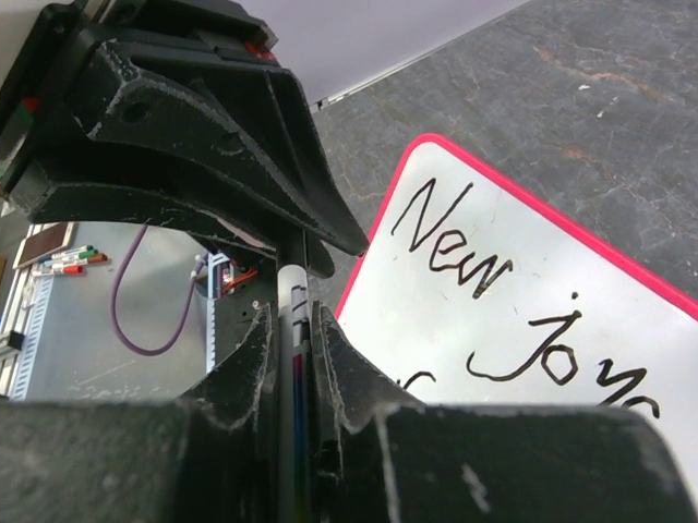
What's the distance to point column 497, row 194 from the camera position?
It's roughly 11.5 in from the lens.
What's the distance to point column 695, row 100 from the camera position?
It's roughly 19.5 in from the lens.
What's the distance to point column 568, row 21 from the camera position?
It's roughly 24.2 in from the lens.
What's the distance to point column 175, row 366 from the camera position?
It's roughly 22.9 in from the lens.
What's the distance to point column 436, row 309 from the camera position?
It's roughly 13.1 in from the lens.
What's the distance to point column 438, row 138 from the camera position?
It's roughly 12.8 in from the lens.
